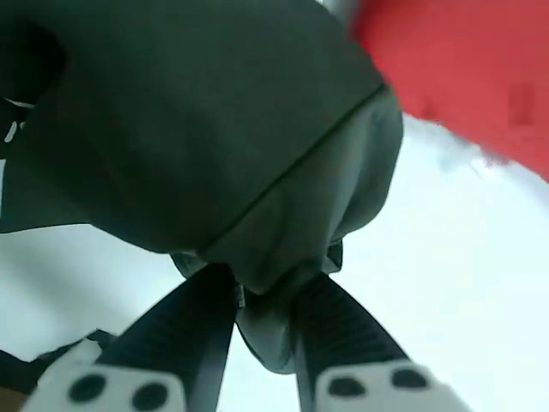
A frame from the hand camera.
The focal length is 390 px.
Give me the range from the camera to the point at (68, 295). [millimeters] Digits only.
240
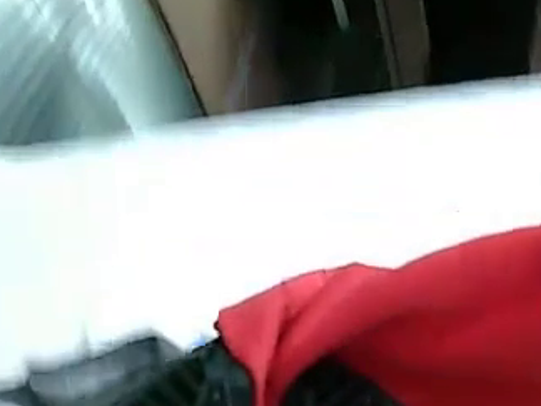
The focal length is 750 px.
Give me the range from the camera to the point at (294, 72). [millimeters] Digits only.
1859
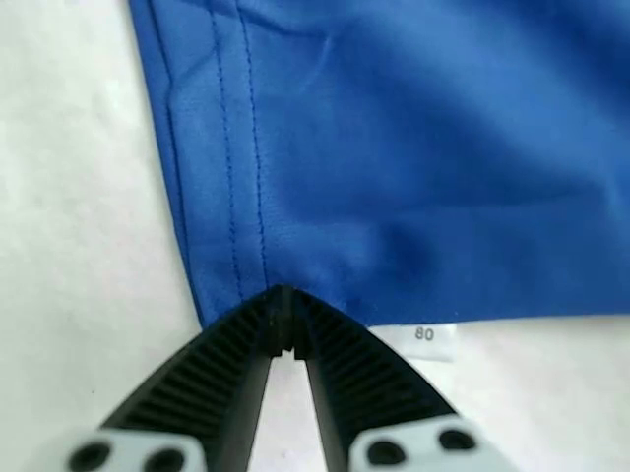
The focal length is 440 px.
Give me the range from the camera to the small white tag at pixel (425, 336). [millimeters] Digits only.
128
